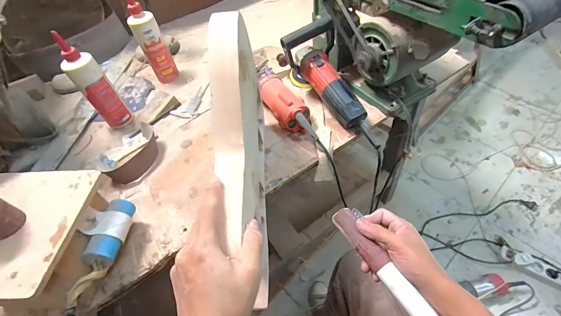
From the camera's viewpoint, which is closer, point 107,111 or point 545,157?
point 107,111

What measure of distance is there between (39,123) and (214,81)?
0.594 metres

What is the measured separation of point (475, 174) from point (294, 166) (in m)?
1.131

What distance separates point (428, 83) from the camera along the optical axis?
25.97 inches

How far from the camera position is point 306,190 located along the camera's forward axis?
1.324 m

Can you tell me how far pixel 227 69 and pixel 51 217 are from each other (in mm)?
346

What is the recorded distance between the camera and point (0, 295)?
35.2cm

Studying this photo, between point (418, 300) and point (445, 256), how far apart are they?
3.001ft

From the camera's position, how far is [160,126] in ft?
2.366

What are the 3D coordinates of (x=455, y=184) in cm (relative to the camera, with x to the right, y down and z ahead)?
(80.1, 12.2, 129.8)

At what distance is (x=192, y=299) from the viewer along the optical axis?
0.869 feet

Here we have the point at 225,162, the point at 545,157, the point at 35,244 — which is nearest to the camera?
the point at 225,162

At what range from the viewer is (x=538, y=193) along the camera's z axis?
4.148 ft

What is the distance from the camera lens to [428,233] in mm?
1228

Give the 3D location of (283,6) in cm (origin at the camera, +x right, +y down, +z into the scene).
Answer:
(1.1, -53.7, 100.9)

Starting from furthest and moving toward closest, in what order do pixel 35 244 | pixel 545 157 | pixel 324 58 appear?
pixel 545 157
pixel 324 58
pixel 35 244

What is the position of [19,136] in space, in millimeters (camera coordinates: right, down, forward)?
(-604, -51, 656)

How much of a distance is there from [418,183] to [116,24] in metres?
1.363

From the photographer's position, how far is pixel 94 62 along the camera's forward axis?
628 mm

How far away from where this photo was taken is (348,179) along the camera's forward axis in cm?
139.6

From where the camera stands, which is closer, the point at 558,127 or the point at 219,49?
the point at 219,49

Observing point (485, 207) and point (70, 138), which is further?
point (485, 207)

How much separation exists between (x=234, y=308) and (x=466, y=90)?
1.799 m
